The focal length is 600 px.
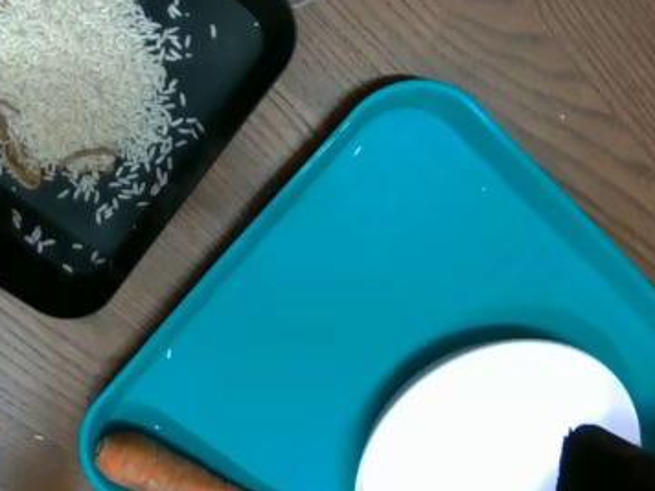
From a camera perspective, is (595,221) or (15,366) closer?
(15,366)

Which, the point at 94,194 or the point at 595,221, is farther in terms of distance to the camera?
the point at 595,221

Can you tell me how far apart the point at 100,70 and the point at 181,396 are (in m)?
0.18

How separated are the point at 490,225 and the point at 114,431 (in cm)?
24.8

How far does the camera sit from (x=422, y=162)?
0.34 meters

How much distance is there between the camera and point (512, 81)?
337mm

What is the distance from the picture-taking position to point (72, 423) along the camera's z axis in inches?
13.19

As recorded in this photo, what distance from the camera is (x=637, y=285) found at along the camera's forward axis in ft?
1.23

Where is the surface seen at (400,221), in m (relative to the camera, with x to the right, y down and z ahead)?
(0.040, -0.014, 0.342)

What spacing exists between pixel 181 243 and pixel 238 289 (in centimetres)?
4.1

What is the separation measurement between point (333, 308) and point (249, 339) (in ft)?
0.17

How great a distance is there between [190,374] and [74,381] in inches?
2.57

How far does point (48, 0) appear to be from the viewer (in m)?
0.27

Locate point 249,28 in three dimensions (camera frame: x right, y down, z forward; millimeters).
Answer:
(-40, -109, 297)

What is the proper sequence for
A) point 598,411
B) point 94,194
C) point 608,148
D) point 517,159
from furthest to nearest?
point 598,411 > point 608,148 > point 517,159 > point 94,194

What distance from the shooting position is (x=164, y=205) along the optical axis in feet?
1.01

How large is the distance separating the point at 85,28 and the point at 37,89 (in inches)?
1.48

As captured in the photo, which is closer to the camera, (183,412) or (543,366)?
(183,412)

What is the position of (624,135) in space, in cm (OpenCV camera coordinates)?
(17.2, -6.4, 36.1)

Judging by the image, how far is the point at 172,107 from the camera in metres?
0.30

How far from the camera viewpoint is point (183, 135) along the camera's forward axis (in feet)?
1.00

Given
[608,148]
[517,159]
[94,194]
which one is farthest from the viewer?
[608,148]

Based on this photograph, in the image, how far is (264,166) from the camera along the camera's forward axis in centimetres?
32.0
